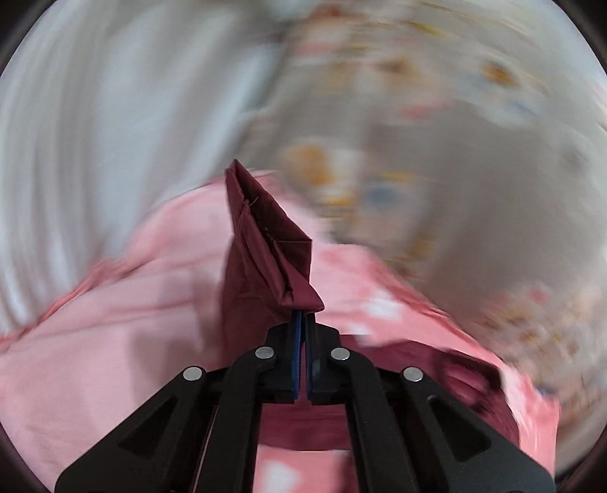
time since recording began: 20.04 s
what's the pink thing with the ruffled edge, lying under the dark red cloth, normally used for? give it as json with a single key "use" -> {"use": "covering a bed or keeping someone warm"}
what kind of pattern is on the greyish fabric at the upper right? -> a blurry floral print
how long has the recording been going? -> 20.04 s
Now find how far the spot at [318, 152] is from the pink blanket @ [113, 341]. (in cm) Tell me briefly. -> ~45.8 centimeters
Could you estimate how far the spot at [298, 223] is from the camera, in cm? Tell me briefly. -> Looks like 45.5 centimeters.
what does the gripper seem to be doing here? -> it looks like it's picking up or handling a dark red piece of cloth.
